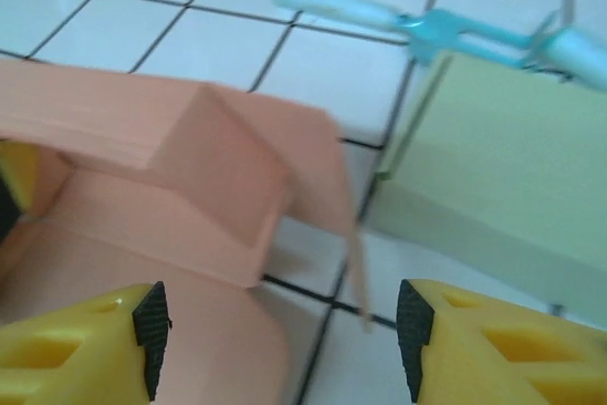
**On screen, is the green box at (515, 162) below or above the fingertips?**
Above.

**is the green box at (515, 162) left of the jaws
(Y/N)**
N.

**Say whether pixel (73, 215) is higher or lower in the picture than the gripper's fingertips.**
Higher.

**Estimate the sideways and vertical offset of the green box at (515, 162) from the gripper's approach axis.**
Right: 11 centimetres, down: 3 centimetres.

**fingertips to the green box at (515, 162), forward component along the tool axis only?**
12 centimetres.

